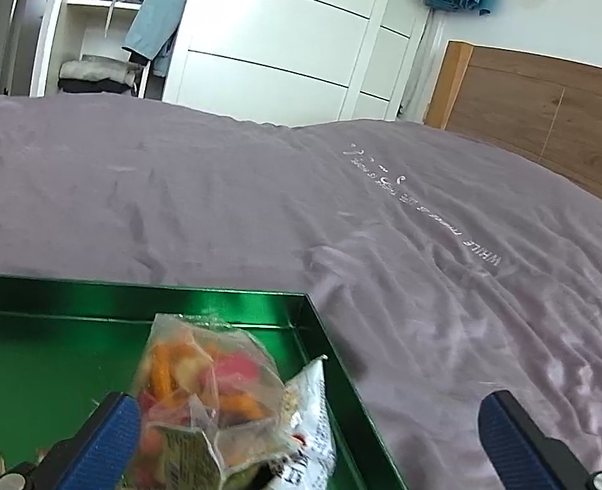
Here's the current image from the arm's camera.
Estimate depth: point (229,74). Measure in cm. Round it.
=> ~128 cm
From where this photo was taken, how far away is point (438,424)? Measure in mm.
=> ~224 mm
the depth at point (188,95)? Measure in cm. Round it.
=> ~127 cm
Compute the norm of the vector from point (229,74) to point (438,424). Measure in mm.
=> ~1290 mm
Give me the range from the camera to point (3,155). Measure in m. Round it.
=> ~0.43 m
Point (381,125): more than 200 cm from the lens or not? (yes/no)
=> no
